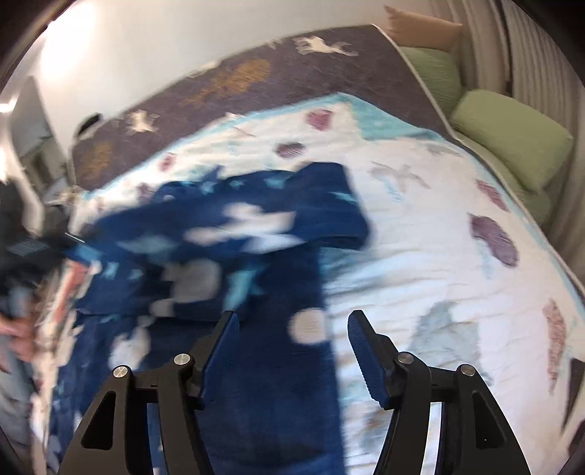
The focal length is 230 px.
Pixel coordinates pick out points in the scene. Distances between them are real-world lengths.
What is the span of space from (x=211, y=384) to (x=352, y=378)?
0.105 metres

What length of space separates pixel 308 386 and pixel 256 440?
5.1cm

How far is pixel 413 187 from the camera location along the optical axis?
12.51 inches

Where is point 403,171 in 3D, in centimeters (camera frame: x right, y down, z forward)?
(19.6, -15.2, 35.3)

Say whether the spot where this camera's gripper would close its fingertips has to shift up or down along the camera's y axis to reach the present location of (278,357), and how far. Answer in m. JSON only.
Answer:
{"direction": "down", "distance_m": 0.033}

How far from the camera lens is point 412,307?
0.172 meters

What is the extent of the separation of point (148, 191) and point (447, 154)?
0.926 m

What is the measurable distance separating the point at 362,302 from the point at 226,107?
2.928 feet

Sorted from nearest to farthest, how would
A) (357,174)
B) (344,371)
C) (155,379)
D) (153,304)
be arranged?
(155,379)
(344,371)
(153,304)
(357,174)

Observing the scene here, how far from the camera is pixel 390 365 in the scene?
68mm

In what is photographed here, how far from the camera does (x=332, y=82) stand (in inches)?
25.51

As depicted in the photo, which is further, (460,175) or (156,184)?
(156,184)

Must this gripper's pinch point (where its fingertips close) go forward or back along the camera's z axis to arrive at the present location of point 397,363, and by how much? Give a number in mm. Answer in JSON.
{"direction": "back", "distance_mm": 61}

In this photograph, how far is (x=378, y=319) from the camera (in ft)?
0.549

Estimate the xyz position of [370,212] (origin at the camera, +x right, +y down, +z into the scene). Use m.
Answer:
(0.097, -0.056, 0.271)

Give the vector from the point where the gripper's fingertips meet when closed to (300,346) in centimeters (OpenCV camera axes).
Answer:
(0.3, 2.5, 1.7)

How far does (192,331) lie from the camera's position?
0.584 feet

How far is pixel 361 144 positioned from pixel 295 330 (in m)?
0.550

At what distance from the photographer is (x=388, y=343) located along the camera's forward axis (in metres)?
0.081

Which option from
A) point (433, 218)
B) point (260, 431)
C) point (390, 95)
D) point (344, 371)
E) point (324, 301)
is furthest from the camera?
point (390, 95)

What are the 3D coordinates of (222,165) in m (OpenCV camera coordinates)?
(-0.215, -0.272, 0.614)

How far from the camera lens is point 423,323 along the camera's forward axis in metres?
0.160

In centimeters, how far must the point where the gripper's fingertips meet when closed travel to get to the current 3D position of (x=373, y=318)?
7.5

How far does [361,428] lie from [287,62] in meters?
1.093

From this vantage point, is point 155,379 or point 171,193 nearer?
point 155,379

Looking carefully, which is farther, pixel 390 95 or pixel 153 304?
pixel 390 95

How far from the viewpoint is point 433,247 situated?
0.735 ft
